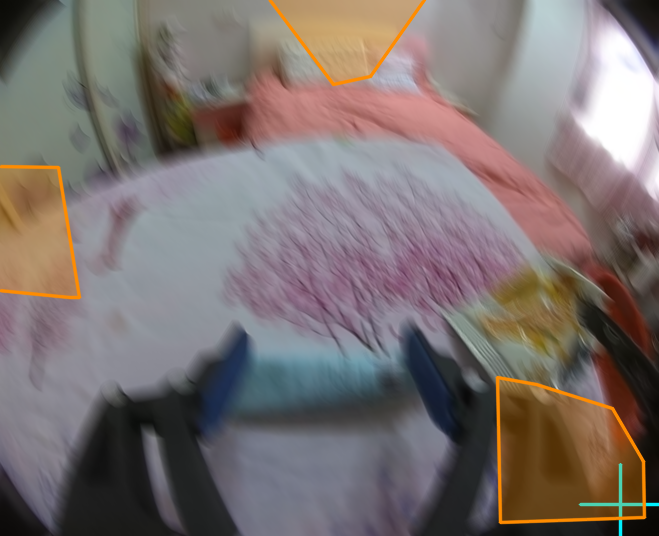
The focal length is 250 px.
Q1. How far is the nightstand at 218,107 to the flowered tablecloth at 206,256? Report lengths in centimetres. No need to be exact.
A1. approximately 173 cm

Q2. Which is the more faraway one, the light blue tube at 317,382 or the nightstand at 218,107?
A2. the nightstand

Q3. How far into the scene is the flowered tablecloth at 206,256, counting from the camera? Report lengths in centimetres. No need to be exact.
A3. approximately 17 cm

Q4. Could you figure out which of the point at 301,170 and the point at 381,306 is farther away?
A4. the point at 301,170

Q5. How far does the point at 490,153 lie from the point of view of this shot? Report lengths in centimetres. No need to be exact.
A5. approximately 97 cm

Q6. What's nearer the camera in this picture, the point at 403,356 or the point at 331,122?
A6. the point at 403,356

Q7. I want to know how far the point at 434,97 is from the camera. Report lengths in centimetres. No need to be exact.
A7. approximately 151 cm

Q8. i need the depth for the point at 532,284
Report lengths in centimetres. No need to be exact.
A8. approximately 14 cm

